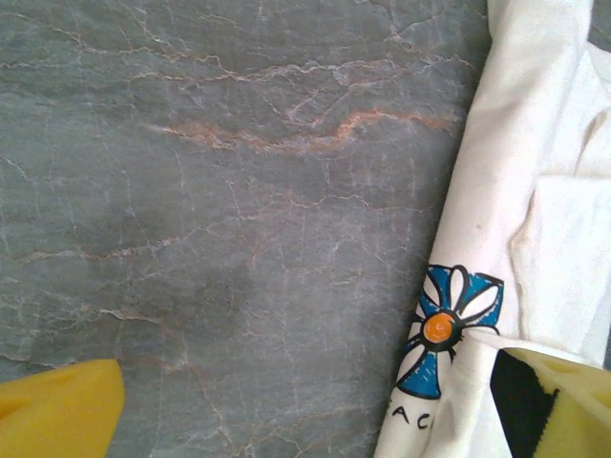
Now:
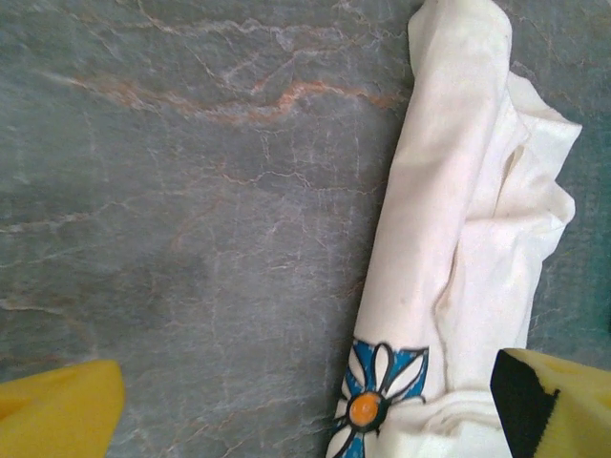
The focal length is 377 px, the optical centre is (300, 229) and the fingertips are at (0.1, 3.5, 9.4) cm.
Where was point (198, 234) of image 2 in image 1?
[269, 253]
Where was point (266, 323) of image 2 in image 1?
[331, 335]
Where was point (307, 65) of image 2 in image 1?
[362, 96]
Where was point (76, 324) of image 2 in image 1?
[171, 332]
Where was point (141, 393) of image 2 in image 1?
[223, 395]
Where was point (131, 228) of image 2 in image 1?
[213, 250]
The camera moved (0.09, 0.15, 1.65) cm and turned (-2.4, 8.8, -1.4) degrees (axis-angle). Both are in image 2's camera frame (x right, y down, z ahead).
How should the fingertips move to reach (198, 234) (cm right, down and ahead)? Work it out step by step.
Match in image 1: (269, 253)
Lens distortion: small
With the camera's turn undone = (269, 253) rotated by (2.4, -8.8, 1.4) degrees = (209, 236)
Disparity in x = 209 - 198 = 11 px
Pixels from centre = 209 - 300 = -91 px
Depth = (focal length · move right - pixels from centre · move ahead) / disparity = (377 · 0.09 - (-91) · 1.65) / 11 = (33.93 - (-150.15)) / 11 = 184.08 / 11 = 16.7 cm
Right of the camera = (x - centre x) · depth / focal length = (198 - 300) · 16.7 / 377 = -4.5 cm
Down from the camera = (y - centre y) · depth / focal length = (234 - 229) · 16.7 / 377 = 0.2 cm
From the fingertips = (right, down, depth) - fingertips = (-4.5, 0.2, 16.7) - (0.1, 3.5, 9.4) = (-4.6, -3.3, 7.3) cm
Between the fingers? no
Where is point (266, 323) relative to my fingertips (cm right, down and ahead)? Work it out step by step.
Match in image 1: (331, 335)
Lens distortion: small
With the camera's turn undone = (331, 335) rotated by (2.4, -8.8, 1.4) degrees = (271, 318)
Disparity in x = 271 - 266 = 5 px, too small to triangulate
Depth by eye ≈ 18.0 cm
Right of the camera = (x - centre x) · depth / focal length = (266 - 300) · 18.0 / 377 = -1.6 cm
Down from the camera = (y - centre y) · depth / focal length = (323 - 229) · 18.0 / 377 = 4.5 cm
From the fingertips = (right, down, depth) - fingertips = (-1.6, 4.5, 18.0) - (0.1, 3.5, 9.4) = (-1.7, 1.0, 8.6) cm
Between the fingers? no
